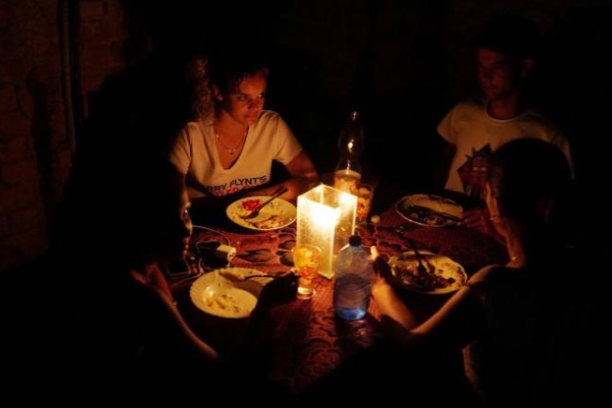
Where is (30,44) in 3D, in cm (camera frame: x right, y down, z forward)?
(-178, -104, 388)

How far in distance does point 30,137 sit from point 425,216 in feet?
9.24

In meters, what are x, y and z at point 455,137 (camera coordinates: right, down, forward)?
(1.00, -0.45, 3.71)

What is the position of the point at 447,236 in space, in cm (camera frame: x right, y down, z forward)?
(71, 16, 276)

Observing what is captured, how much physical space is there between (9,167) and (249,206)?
2094mm

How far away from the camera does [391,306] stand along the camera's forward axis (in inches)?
83.5

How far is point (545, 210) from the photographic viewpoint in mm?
2317

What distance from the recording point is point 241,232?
2712mm

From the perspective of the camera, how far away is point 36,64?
3944mm

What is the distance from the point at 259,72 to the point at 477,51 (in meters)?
1.29

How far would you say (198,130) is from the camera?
328 cm

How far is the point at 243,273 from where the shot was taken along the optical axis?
2333 mm

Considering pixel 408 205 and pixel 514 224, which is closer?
pixel 514 224

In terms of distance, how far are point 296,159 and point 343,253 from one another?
1.59 metres

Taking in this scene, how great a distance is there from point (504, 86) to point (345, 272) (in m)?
1.80

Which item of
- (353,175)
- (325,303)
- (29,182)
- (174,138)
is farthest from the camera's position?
(29,182)

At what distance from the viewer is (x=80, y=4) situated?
402 cm

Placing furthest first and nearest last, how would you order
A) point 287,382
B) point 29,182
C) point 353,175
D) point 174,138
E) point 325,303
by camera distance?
1. point 29,182
2. point 174,138
3. point 353,175
4. point 325,303
5. point 287,382

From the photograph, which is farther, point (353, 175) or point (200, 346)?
point (353, 175)

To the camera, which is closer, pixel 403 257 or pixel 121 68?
pixel 403 257

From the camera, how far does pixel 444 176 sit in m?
3.85

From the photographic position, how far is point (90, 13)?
4092 mm

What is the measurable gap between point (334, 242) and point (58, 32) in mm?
2703
